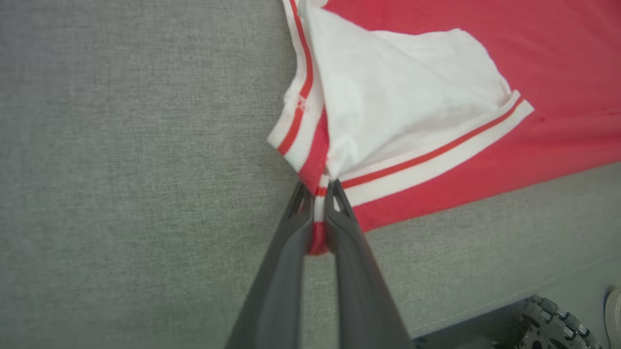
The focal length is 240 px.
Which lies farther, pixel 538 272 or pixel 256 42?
pixel 538 272

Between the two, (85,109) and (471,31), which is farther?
(471,31)

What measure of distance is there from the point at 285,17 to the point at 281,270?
136 millimetres

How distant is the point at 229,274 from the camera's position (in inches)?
4.58

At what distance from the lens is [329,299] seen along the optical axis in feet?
0.41

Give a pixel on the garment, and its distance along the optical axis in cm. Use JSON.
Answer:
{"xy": [558, 58], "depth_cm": 17.8}

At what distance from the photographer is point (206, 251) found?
4.52 inches

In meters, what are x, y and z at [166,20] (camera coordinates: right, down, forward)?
(-0.077, -0.078, 0.123)

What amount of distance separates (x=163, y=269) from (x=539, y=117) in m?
0.25

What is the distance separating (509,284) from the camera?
0.488 ft

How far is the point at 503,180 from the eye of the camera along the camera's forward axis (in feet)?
0.50

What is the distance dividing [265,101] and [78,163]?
0.09 metres

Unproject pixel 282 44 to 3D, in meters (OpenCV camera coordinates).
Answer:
(-0.016, -0.068, 0.133)

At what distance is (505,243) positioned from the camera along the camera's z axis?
15.0 centimetres

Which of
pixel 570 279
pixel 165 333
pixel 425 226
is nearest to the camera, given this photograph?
pixel 165 333

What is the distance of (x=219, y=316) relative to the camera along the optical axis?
115 mm

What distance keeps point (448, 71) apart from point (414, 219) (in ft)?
0.31

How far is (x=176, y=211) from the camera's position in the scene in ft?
0.37
